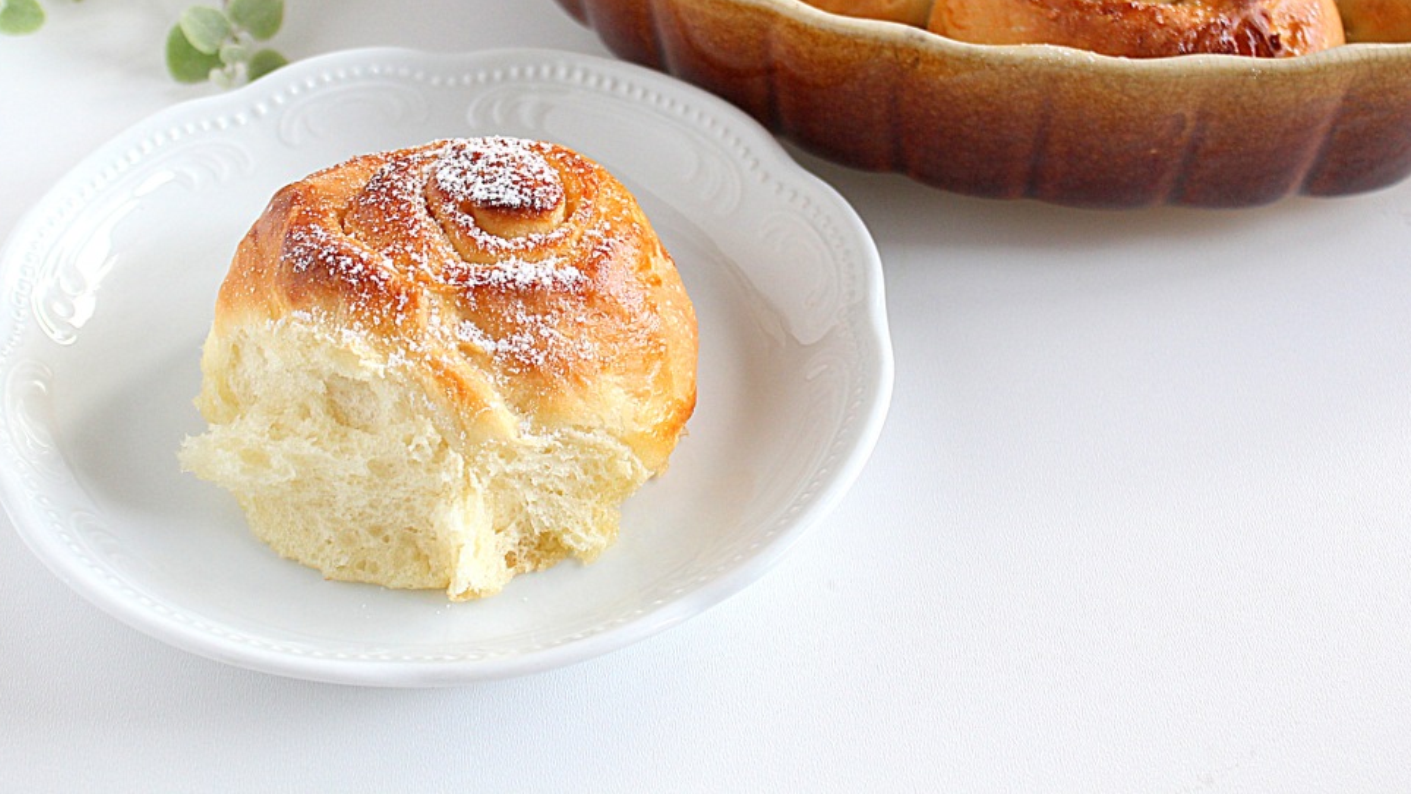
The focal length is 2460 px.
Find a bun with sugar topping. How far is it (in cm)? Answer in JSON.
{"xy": [445, 365], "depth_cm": 44.8}
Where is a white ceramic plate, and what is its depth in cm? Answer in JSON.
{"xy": [171, 254], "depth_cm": 52.8}
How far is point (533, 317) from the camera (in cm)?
45.4
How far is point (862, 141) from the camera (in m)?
0.529
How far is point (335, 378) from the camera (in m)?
0.456
